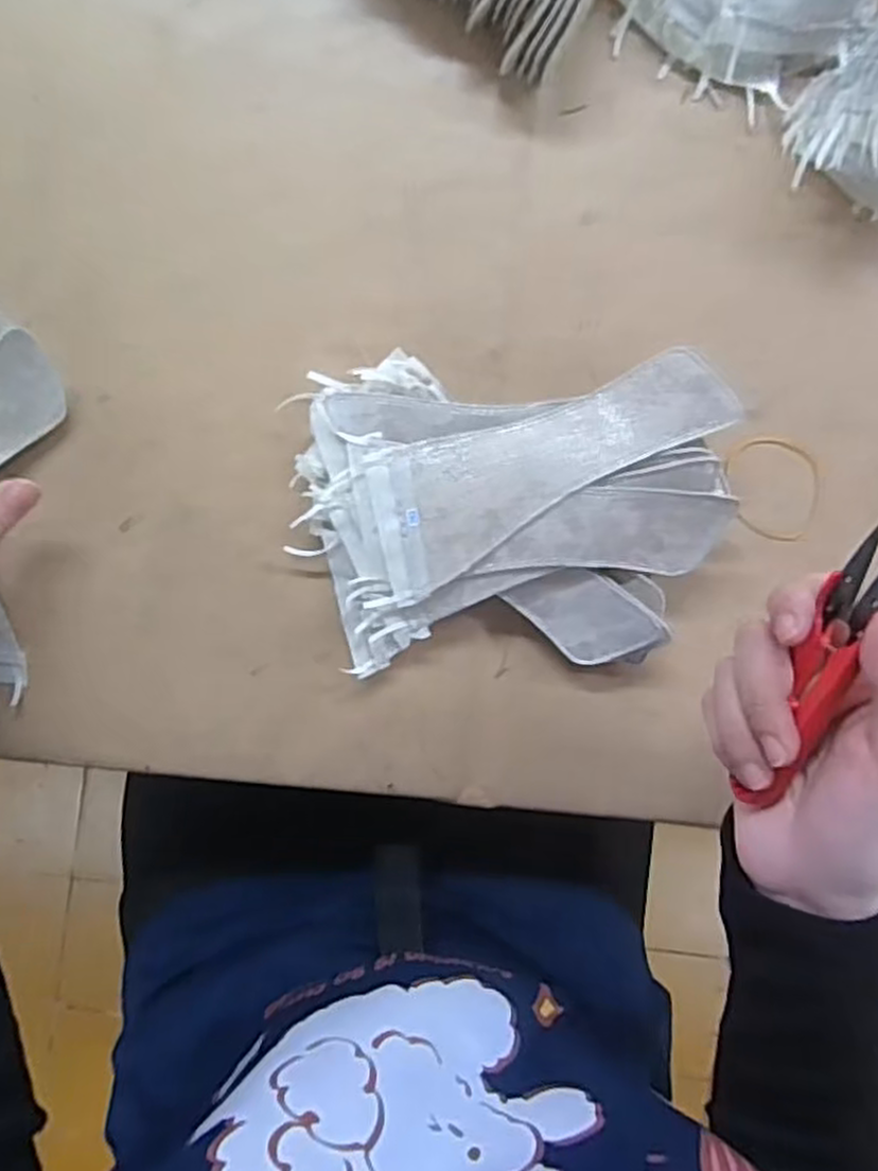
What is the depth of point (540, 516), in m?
0.34
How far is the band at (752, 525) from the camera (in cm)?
38.5
